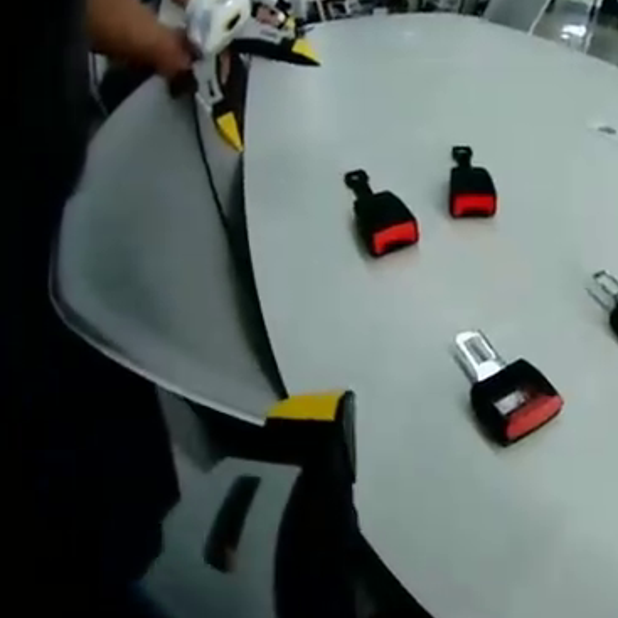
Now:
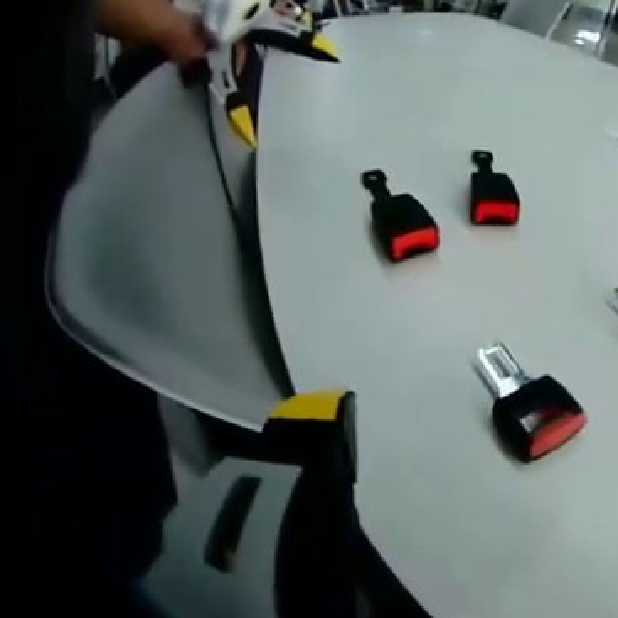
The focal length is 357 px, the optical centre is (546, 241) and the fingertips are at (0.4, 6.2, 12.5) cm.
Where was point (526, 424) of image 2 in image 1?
[501, 407]
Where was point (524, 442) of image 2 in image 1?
[500, 424]
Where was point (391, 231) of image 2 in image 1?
[372, 227]
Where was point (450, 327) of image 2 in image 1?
[431, 318]
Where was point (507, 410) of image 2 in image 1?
[485, 394]
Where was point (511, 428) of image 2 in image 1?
[487, 411]
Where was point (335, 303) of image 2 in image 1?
[322, 299]
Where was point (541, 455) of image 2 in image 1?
[518, 438]
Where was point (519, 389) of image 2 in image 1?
[496, 374]
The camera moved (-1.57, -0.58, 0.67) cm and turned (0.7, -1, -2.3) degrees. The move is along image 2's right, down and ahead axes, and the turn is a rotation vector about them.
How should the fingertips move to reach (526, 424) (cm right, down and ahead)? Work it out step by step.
Match in image 1: (501, 407)
Lens distortion: noticeable, but triangulation still works here
Without the rotation = (501, 407) rotated by (-0.7, 1, 2.3) degrees = (500, 410)
Parallax in x = 500 - 526 = -26 px
Pixels from centre = 500 - 546 = -46 px
Depth = (focal length * move right - pixels from centre * move ahead) / parallax = (357 * (-1.57) - (-46) * 0.67) / (-26) = (-560.49 - (-30.82)) / (-26) = -529.67 / (-26) = 20.4 cm
Right of the camera ≈ -1.3 cm
Down from the camera ≈ 11.6 cm
Offset = (right, down, depth) - fingertips = (-1.3, 11.6, 20.4) - (0.4, 6.2, 12.5) = (-1.7, 5.4, 7.9) cm
If I closed now, would that point be between the fingertips? no
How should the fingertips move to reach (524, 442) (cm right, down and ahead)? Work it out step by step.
Match in image 1: (500, 424)
Lens distortion: too large to triangulate
Depth ≈ 19.1 cm
Right of the camera ≈ -1.3 cm
Down from the camera ≈ 12.1 cm
Offset = (right, down, depth) - fingertips = (-1.3, 12.1, 19.1) - (0.4, 6.2, 12.5) = (-1.7, 5.9, 6.6) cm
If I closed now, would that point be between the fingertips? no
